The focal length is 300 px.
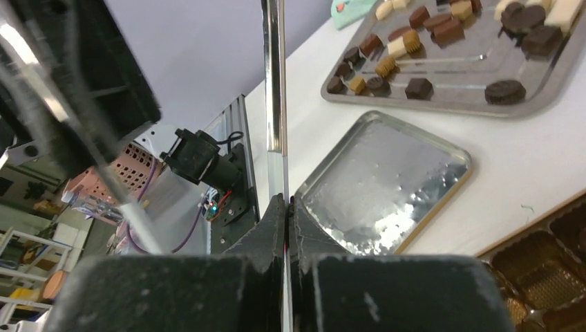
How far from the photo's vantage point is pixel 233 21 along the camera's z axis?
699mm

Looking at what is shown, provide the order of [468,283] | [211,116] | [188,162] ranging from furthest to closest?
[211,116] > [188,162] > [468,283]

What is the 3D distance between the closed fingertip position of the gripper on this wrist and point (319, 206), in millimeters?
279

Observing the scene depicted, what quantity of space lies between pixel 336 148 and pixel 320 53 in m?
0.290

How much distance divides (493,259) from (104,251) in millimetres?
4084

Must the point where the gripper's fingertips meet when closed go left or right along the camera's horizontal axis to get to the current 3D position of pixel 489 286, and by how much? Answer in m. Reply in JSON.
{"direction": "right", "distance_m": 0.023}

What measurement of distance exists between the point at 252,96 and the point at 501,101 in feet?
1.859

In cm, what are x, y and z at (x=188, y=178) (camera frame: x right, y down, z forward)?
(-18.5, 2.1, 53.3)

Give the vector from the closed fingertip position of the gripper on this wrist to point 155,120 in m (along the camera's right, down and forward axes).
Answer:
(-0.077, -0.043, 0.022)

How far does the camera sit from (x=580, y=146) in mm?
259

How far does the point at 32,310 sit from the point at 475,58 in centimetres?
432.1

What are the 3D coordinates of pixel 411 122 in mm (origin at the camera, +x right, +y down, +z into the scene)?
(159, -60, 395)

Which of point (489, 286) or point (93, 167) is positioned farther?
point (93, 167)

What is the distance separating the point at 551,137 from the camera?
0.911 ft

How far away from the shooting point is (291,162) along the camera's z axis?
1.723 feet

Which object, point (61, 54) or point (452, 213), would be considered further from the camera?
point (452, 213)

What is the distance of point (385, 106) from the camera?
438 mm

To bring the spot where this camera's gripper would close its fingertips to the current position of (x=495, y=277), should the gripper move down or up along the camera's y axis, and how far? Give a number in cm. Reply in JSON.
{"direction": "down", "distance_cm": 6.3}

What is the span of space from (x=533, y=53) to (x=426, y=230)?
0.230 m

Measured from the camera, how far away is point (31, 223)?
4253mm

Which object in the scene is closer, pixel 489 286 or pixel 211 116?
pixel 489 286

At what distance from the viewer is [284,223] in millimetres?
107

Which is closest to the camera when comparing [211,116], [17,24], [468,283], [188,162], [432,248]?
[468,283]

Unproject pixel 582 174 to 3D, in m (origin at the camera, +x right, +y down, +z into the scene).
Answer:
(0.244, 0.006, 0.249)

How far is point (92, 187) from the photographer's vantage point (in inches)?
34.39

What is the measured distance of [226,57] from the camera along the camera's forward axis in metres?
0.752

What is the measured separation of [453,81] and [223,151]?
1.603 ft
